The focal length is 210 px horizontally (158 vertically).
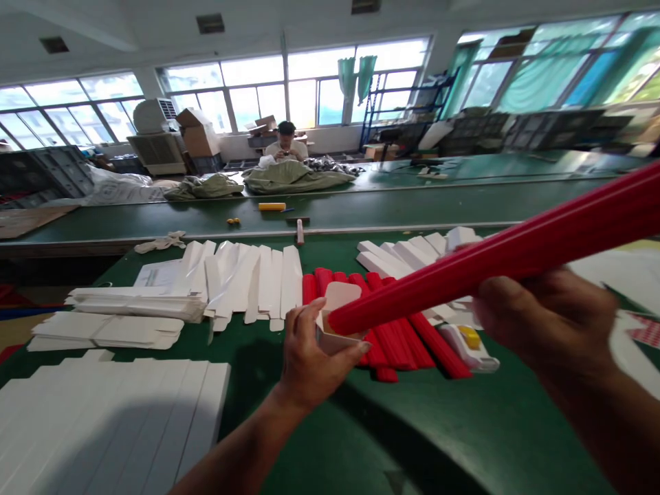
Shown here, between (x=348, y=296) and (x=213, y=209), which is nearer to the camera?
(x=348, y=296)

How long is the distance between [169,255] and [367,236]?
3.039 feet

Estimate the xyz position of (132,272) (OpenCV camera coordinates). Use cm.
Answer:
(-80.4, 13.9, 69.8)

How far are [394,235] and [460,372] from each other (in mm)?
720

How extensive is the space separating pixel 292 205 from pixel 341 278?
889 mm

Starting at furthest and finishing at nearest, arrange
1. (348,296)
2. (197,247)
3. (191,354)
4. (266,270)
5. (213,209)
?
(213,209), (197,247), (266,270), (191,354), (348,296)

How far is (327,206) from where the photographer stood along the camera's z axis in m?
1.422

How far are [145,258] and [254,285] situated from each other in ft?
1.956

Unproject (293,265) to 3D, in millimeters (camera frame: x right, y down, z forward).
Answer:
(-139, 90, 782)

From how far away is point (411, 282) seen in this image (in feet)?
0.680

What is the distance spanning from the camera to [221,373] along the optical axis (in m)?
0.424

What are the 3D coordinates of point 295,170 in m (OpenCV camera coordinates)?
(-0.263, -0.779, 1.564)

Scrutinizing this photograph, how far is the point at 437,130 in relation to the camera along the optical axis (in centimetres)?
641.0

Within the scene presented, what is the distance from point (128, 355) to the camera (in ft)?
1.401

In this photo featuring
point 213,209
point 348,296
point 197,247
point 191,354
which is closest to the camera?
point 348,296

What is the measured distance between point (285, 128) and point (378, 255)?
2.009 meters

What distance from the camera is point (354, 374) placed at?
516 mm

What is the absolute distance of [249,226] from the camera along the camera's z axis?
1.087m

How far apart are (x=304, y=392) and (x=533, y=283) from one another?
240 mm

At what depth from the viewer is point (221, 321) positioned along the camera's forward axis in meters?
0.503

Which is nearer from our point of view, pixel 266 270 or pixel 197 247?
pixel 266 270

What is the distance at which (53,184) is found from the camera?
5.099ft

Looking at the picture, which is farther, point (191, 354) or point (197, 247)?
point (197, 247)
